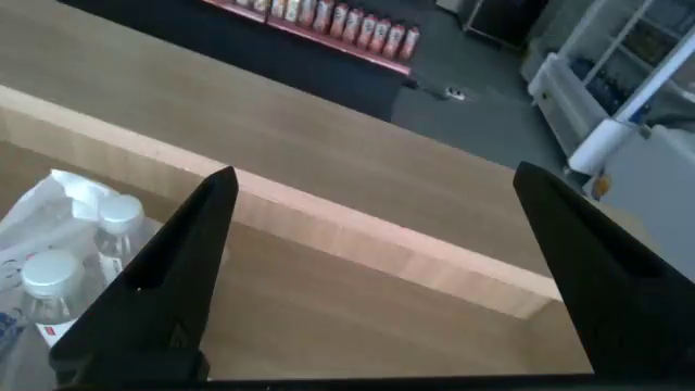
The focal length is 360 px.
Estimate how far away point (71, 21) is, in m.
0.32
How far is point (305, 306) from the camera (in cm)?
45.8
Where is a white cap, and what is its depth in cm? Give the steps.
Pixel: (54, 270)
Opposite edges: (53, 250), (53, 297)
Apparent size = 297 - 250 = 47 px
Physical size: about 3.8 cm
Distance = focal length * physical size / apparent size = 360 * 3.8 / 47 = 29.1 cm
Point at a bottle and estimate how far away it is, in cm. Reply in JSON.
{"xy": [122, 238], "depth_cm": 35.9}
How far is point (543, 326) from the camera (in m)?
0.51
